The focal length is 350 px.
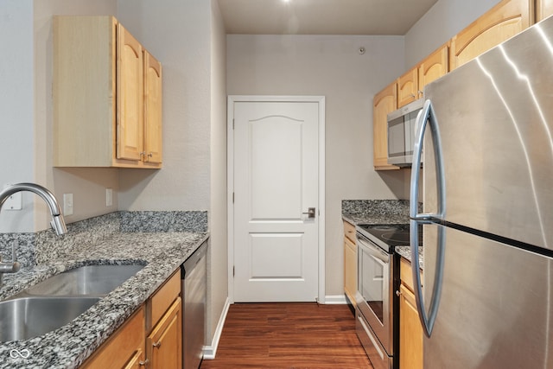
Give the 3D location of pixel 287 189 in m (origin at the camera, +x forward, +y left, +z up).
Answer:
(3.50, -0.11, -0.05)

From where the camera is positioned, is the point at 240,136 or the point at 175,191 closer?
the point at 175,191

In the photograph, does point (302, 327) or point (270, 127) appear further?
point (270, 127)

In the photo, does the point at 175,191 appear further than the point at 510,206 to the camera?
Yes

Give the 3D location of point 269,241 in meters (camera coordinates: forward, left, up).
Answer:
(3.51, 0.07, -0.58)

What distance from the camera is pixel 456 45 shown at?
1.86 metres

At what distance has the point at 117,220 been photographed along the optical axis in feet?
7.95

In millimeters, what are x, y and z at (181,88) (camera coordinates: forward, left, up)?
(2449, 666, 675)

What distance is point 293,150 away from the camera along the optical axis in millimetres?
3500

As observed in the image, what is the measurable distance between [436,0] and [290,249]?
2.52m

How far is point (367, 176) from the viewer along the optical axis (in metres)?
3.48

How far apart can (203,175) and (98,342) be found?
64.4 inches

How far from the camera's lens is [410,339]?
1.77 m

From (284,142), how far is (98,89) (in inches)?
79.2

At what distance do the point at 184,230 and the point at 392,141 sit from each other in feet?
5.62

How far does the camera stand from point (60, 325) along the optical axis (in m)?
1.29

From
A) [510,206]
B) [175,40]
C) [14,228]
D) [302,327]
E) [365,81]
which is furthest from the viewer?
[365,81]

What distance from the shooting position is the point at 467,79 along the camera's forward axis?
0.92 meters

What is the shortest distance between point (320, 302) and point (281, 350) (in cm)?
101

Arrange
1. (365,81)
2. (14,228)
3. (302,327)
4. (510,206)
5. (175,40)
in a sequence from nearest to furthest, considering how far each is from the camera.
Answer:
(510,206) → (14,228) → (175,40) → (302,327) → (365,81)

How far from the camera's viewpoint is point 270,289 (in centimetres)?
352

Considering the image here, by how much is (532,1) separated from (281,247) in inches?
108

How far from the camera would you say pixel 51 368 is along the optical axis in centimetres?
74
